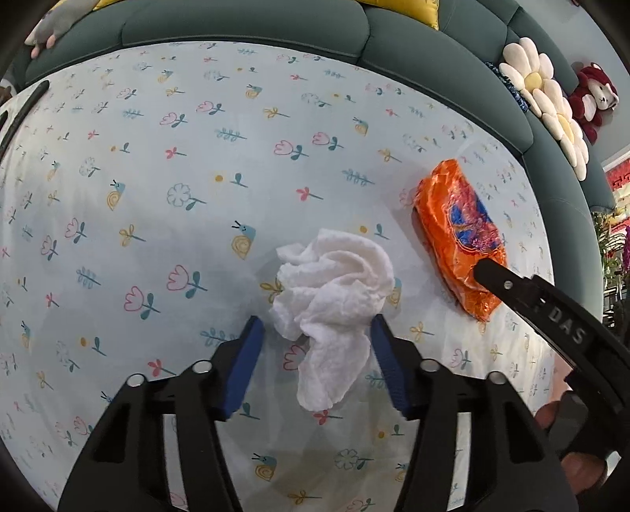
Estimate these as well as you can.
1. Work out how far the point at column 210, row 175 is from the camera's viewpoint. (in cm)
13.7 centimeters
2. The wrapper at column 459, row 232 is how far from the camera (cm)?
17.3 centimeters
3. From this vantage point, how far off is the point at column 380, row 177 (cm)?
17.1 centimeters
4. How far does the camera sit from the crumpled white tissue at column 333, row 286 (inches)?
4.4 inches
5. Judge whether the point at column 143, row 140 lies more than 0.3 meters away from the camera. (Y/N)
N
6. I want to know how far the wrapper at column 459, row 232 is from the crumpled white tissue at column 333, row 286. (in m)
0.130 meters
